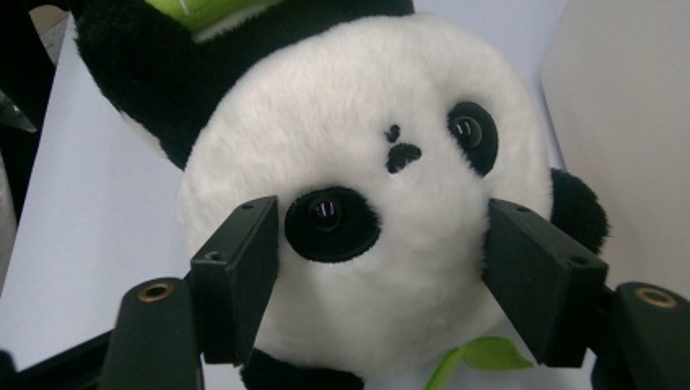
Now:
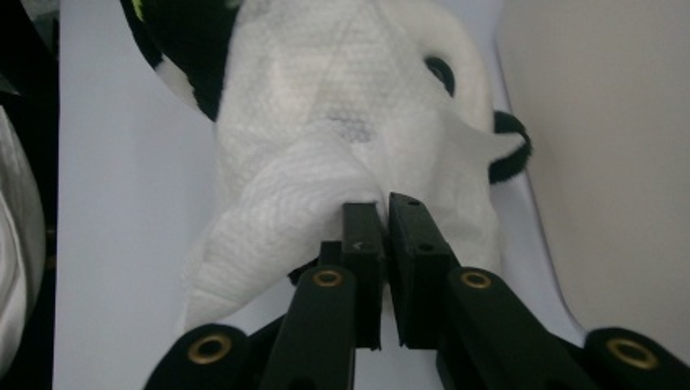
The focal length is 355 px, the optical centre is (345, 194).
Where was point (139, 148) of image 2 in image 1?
[116, 198]
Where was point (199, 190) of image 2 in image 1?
[176, 252]
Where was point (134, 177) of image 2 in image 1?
[105, 233]
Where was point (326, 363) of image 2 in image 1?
on the gripper
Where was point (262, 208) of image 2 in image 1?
hidden
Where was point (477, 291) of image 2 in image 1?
on the gripper
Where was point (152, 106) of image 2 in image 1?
[138, 149]
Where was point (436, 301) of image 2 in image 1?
on the gripper
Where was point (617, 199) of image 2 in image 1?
out of view
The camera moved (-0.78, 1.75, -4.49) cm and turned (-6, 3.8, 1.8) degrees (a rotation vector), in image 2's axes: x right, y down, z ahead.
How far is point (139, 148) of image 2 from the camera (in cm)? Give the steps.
Same point in image 1: (116, 198)
Lens distortion: small
With the camera's turn undone = (116, 198) rotated by (6, -3.8, -1.8) degrees = (80, 168)
Shift in x = 80 - 139 = -59 px
Pixels from centre = 80 - 345 = -265 px
Depth = (focal length · move right - pixels from centre · move ahead) / shift = (355 · (-0.78) - (-265) · (-4.49)) / (-59) = (-276.9 - 1189.85) / (-59) = -1466.75 / (-59) = 24.9 cm
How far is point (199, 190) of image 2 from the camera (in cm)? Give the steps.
Same point in image 1: (176, 252)
Lens distortion: small
With the camera's turn undone = (176, 252) rotated by (6, -3.8, -1.8) degrees = (150, 221)
Shift in x = 150 - 199 = -49 px
Pixels from centre = 150 - 345 = -195 px
Depth = (focal length · move right - pixels from centre · move ahead) / shift = (355 · (-0.78) - (-195) · (-4.49)) / (-49) = (-276.9 - 875.55) / (-49) = -1152.45 / (-49) = 23.5 cm
